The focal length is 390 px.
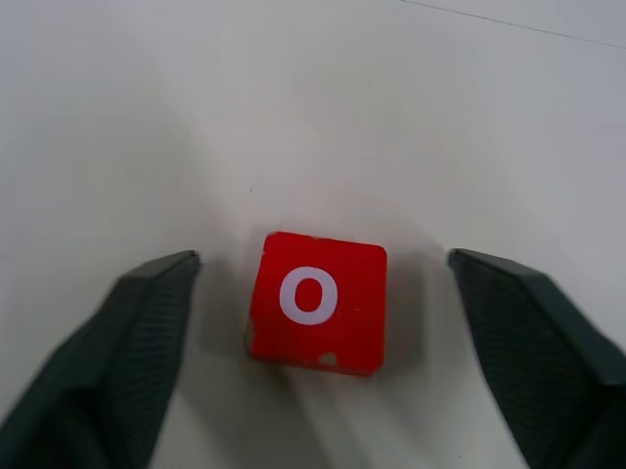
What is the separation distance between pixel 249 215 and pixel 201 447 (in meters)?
0.059

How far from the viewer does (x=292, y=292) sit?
9.2 cm

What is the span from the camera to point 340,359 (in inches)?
3.39

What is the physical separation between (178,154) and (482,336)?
9.6 centimetres

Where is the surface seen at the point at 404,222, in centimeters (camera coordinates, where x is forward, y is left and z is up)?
(11.2, -2.8, 0.4)

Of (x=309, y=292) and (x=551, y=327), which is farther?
(x=309, y=292)

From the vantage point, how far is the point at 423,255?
0.109 meters

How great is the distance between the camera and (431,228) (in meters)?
0.112

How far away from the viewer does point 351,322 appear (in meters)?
0.089

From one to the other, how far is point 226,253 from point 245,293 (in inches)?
0.49

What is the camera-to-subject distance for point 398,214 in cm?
11.3

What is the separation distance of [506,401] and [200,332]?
0.070 metres

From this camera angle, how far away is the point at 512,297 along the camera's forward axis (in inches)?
2.87

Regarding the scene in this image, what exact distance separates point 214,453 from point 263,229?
57 millimetres

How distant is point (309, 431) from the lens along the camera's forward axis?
0.090 metres

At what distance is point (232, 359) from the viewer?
0.096m

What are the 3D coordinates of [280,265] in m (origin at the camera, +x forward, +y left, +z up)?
(0.095, 0.007, -0.008)

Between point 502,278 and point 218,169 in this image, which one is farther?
point 218,169

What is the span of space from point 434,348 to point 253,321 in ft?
0.155

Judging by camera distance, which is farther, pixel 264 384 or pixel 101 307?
pixel 264 384

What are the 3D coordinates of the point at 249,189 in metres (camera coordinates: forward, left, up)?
(0.114, 0.017, 0.013)
